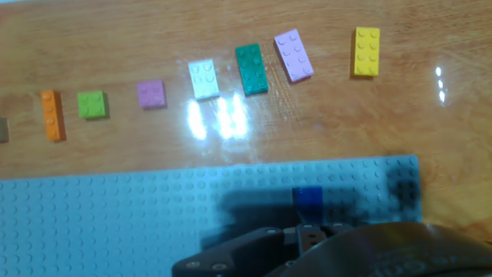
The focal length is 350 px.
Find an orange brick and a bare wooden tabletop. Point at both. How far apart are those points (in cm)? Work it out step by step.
Orange brick: pixel (51, 115), depth ≈ 22.1 cm
Bare wooden tabletop: pixel (230, 146), depth ≈ 23.4 cm
Gap across the image ≈ 11.4 cm
Depth gap = 23.4 − 22.1 = 1.3 cm
Total distance = √(gap across the image² + depth gap²) = √(11.4² + 1.3²) = 11.5 cm
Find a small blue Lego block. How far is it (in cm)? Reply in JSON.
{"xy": [308, 198], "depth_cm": 22.1}
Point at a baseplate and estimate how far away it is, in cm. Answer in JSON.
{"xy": [115, 215], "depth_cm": 22.5}
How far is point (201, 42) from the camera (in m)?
0.237
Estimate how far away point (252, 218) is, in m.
0.230
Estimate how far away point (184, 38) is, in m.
0.237
